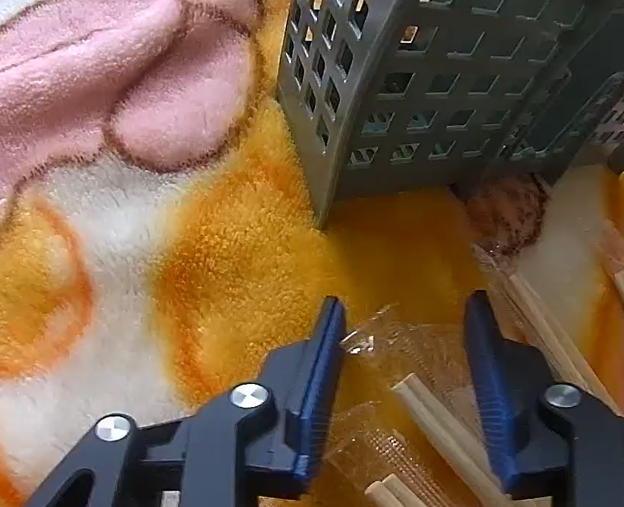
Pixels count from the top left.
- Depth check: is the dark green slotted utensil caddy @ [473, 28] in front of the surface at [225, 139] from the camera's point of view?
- Yes.
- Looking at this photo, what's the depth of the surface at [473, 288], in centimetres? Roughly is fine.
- Approximately 14 centimetres.
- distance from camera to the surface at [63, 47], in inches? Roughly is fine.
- Approximately 6 inches.
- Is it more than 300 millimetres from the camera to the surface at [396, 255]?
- No.
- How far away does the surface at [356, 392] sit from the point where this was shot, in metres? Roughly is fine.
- Approximately 0.12 metres.
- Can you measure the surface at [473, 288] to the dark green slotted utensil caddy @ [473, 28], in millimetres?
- Approximately 85 millimetres.
